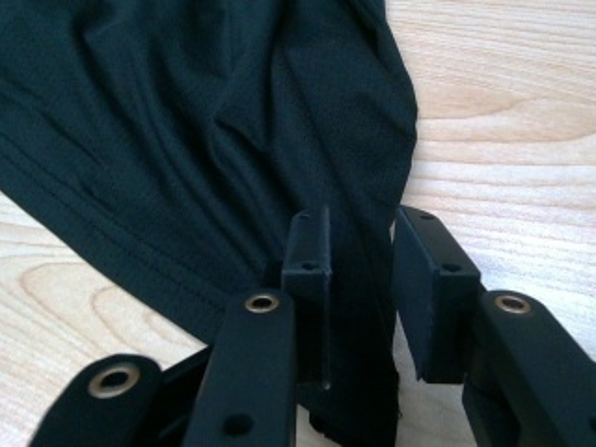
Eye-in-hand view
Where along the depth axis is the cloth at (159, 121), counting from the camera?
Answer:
Maybe 16.8 centimeters.
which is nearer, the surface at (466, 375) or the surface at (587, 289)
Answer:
It's the surface at (466, 375).
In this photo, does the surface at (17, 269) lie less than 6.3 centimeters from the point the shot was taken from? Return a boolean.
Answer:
False
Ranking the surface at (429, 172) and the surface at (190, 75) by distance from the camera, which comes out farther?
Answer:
It would be the surface at (190, 75).
